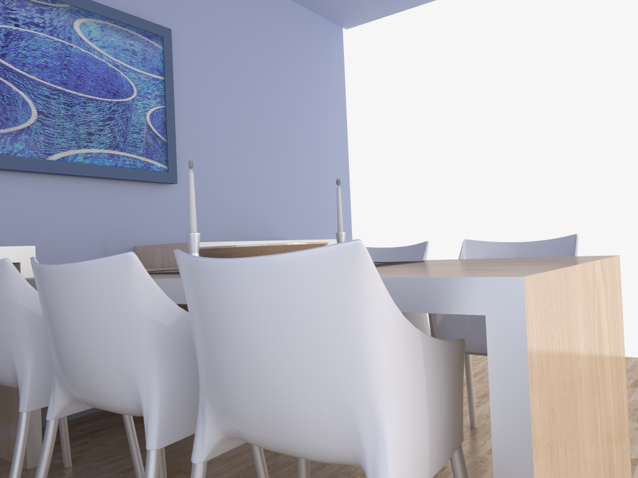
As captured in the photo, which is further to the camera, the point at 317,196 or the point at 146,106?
the point at 317,196

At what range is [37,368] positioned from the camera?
1.56 metres

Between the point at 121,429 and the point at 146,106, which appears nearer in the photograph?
the point at 121,429

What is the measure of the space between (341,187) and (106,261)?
358cm

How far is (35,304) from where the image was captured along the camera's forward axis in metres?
1.57

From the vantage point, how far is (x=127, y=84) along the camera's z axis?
296cm

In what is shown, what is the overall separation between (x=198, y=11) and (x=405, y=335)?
10.3ft

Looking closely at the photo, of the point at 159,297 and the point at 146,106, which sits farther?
the point at 146,106

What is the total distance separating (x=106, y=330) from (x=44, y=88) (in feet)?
6.07

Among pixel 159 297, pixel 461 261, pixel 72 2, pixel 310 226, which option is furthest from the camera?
pixel 310 226

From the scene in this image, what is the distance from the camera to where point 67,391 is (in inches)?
55.5

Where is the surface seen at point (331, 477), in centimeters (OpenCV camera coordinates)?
(4, 81, 188)

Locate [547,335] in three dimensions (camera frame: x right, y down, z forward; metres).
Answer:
(0.42, 0.18, 1.02)

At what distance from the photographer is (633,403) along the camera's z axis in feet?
8.38

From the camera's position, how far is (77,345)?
1.26 meters

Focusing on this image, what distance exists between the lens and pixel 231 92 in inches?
145

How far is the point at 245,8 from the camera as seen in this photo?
383 centimetres

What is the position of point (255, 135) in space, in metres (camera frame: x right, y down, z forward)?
(-0.44, -0.72, 3.85)

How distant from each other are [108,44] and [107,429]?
192 cm

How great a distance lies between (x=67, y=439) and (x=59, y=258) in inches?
37.7

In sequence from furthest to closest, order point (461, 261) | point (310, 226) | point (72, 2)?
1. point (310, 226)
2. point (72, 2)
3. point (461, 261)

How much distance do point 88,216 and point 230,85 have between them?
1.38 metres

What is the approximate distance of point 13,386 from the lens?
163cm
